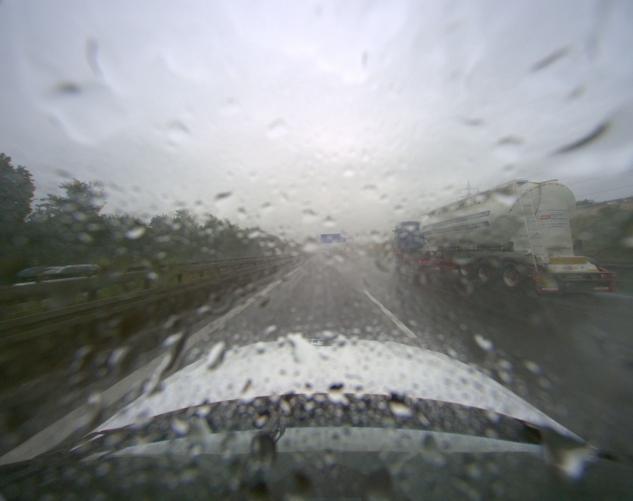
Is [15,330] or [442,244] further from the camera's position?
[442,244]

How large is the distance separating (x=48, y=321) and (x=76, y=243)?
3404cm

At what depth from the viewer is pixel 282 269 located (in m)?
21.1

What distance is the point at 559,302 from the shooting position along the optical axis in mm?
6627

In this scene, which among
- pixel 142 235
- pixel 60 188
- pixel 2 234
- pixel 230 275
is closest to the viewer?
pixel 230 275

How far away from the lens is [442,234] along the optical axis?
41.3 feet

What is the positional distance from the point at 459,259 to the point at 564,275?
5.87m

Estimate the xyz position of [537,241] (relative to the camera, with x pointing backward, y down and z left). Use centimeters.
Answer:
(-742, -25, -677)

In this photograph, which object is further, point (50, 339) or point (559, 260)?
point (559, 260)

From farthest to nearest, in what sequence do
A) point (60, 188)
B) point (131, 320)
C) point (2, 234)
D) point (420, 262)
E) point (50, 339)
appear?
point (60, 188) → point (2, 234) → point (420, 262) → point (131, 320) → point (50, 339)

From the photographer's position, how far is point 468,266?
34.5 ft

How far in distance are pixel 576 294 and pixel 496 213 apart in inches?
133

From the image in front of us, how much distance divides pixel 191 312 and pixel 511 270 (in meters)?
10.0

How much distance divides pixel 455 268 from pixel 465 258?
1385 mm

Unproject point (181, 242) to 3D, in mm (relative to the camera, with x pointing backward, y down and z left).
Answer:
(-49288, -1343, 28971)

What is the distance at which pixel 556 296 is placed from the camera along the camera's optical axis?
686 cm

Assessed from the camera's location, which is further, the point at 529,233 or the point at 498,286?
the point at 498,286

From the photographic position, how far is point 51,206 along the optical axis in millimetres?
30549

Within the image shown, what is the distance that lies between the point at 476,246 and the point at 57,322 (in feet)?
40.2

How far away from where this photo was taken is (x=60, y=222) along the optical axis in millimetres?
27273

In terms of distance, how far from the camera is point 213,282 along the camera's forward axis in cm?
854

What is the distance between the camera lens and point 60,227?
88.2ft

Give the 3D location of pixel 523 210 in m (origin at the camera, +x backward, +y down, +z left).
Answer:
(-7.44, -1.21, -6.36)
